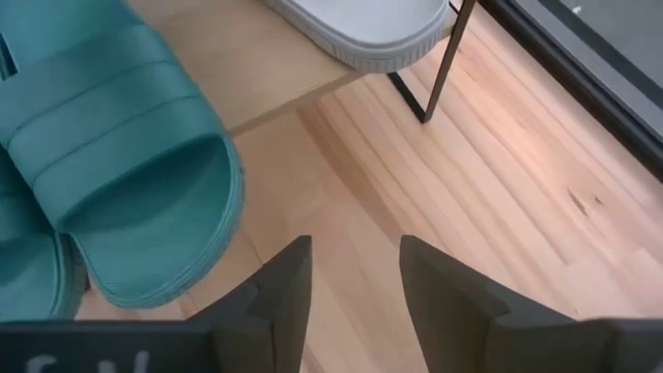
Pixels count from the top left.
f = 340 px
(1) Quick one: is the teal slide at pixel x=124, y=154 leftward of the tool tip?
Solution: yes
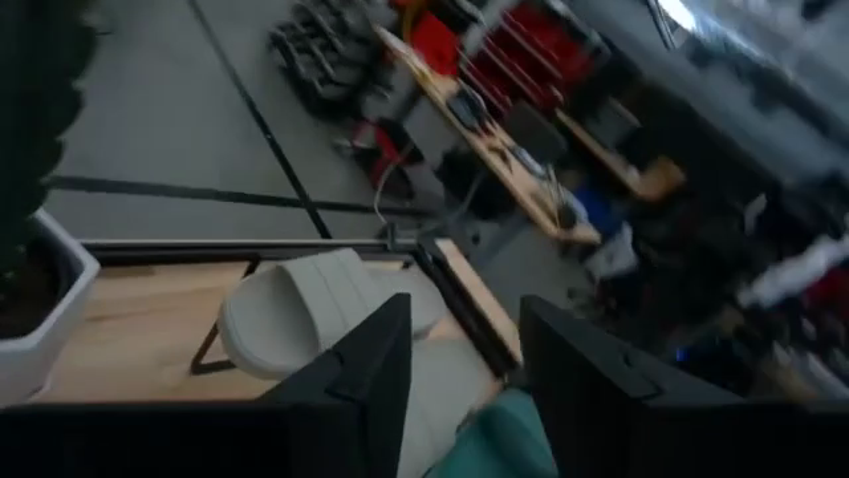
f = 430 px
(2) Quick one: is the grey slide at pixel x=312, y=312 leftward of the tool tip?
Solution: yes
